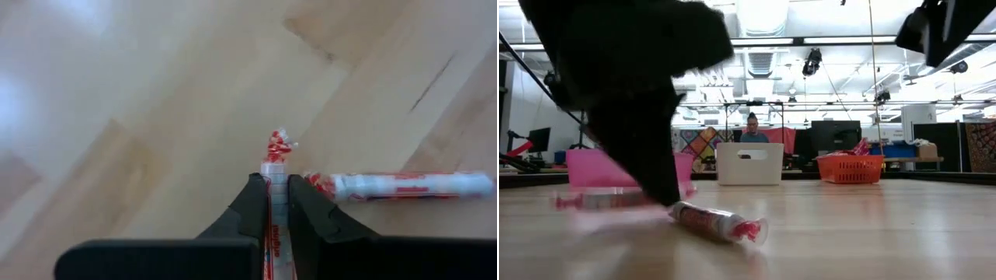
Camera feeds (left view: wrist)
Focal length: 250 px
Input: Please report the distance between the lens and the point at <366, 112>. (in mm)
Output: 120 mm
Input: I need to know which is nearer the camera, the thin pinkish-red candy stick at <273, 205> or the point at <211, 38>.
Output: the thin pinkish-red candy stick at <273, 205>
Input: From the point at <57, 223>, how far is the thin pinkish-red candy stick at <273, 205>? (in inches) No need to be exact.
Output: 4 in
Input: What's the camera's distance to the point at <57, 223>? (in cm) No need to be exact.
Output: 13 cm
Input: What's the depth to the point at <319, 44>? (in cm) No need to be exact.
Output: 13 cm
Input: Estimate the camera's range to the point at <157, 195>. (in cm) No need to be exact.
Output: 13 cm
